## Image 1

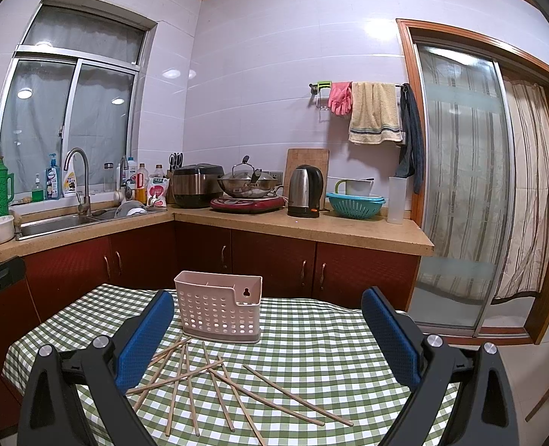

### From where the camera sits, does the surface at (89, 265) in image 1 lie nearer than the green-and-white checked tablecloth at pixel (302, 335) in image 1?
no

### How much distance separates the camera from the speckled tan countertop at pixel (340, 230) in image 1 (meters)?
0.782 metres

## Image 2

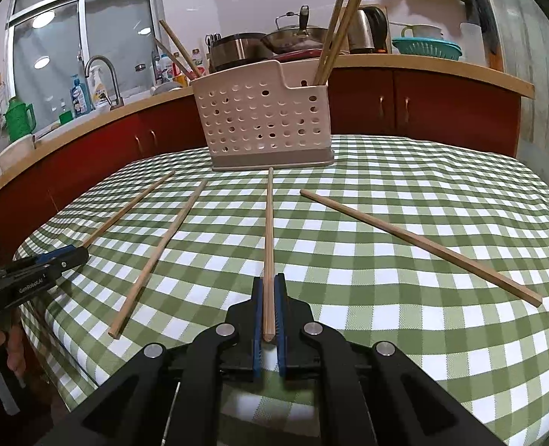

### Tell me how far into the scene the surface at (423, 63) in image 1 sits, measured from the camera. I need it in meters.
1.076 metres

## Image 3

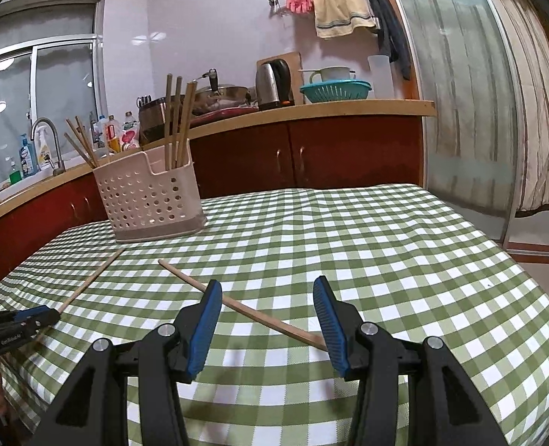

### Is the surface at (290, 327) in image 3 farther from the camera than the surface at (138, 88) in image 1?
no

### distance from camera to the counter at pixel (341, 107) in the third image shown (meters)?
0.521 metres

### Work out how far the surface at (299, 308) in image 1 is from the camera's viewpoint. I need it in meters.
0.632 metres

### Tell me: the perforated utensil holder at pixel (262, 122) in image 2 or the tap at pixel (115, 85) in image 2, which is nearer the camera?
the perforated utensil holder

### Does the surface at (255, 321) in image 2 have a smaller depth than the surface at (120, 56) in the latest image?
yes

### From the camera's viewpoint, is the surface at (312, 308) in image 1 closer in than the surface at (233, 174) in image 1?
yes

